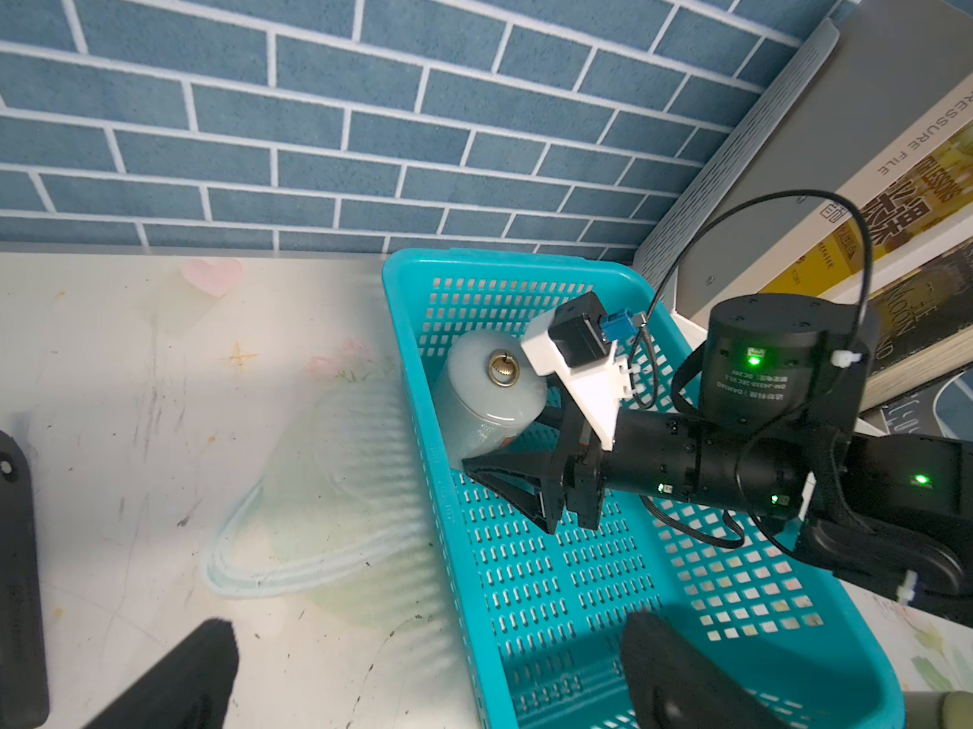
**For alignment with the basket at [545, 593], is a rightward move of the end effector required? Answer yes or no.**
yes

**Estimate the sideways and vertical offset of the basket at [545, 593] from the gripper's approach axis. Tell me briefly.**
It's 9.0 cm to the right and 18.4 cm down.

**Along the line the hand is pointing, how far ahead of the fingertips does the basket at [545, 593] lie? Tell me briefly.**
15.2 cm more.

